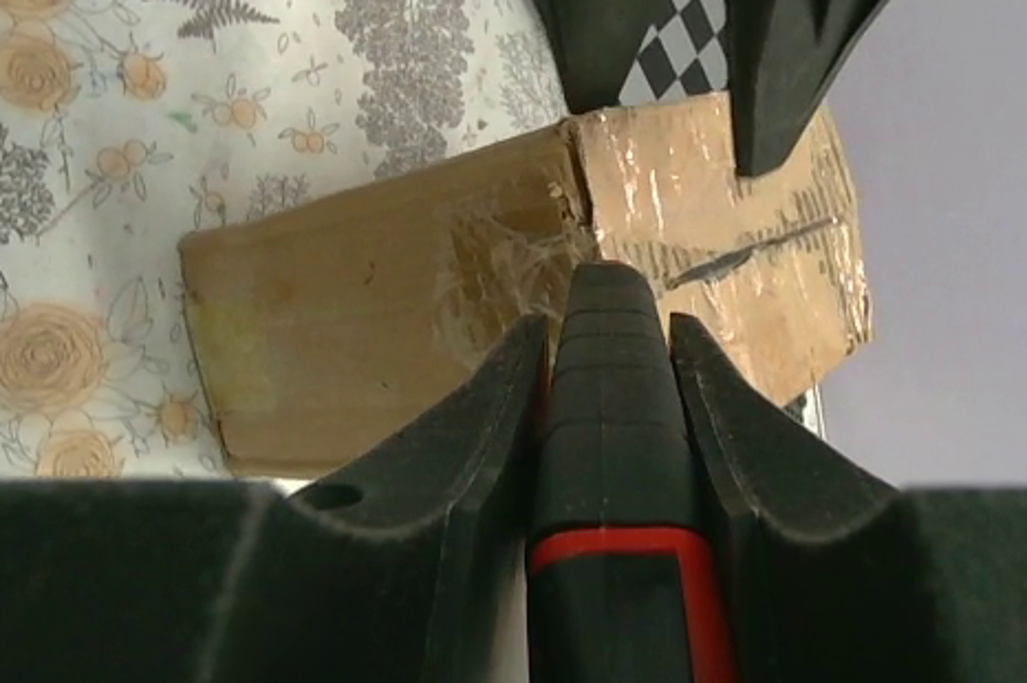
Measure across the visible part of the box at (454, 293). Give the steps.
Physical span ≈ 27.0 cm
Endpoints: (192, 334), (858, 232)
Span in pixels = √((858 − 192)² + (334 − 232)²) = 674 px
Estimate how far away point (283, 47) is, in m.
0.40
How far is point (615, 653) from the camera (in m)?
0.07
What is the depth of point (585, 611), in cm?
7.4
